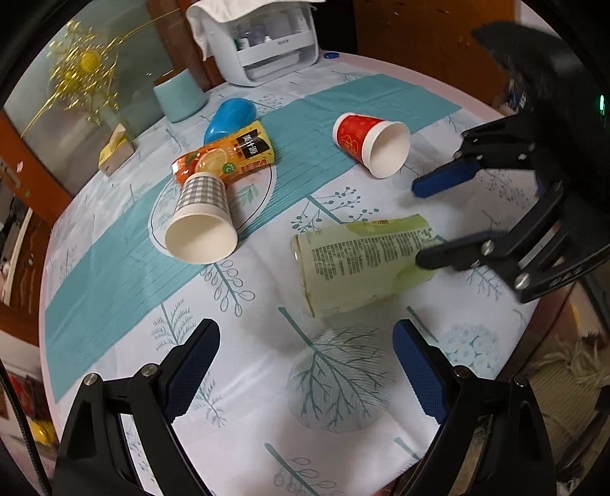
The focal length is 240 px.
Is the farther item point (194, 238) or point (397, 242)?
point (194, 238)

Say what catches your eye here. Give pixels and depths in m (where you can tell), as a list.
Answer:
- teal container (178,95): 0.398 m
- orange juice bottle (228,152): 0.249 m
- grey-checked paper cup (201,219): 0.194 m
- red paper cup (368,142): 0.214 m
- yellow box (114,151)
- white organizer (263,41)

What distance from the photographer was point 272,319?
0.663 ft

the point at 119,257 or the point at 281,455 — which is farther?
the point at 119,257

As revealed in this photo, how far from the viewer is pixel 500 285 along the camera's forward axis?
0.574ft

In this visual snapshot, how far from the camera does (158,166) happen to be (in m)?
0.37

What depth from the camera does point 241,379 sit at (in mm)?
180

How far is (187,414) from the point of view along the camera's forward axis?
0.17 meters

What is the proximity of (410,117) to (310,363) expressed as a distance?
39.4 cm

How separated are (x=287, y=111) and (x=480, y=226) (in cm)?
36.5

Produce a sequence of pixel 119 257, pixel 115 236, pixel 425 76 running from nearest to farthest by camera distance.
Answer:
pixel 119 257, pixel 115 236, pixel 425 76

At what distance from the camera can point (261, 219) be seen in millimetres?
256

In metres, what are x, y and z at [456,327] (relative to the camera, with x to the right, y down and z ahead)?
(0.136, 0.061, 0.169)

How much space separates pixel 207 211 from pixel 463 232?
0.845 feet

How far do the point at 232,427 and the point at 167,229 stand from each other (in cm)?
18.7

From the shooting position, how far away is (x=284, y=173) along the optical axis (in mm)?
286

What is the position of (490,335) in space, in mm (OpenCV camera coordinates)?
(174, 71, 157)

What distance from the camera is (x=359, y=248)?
0.15m
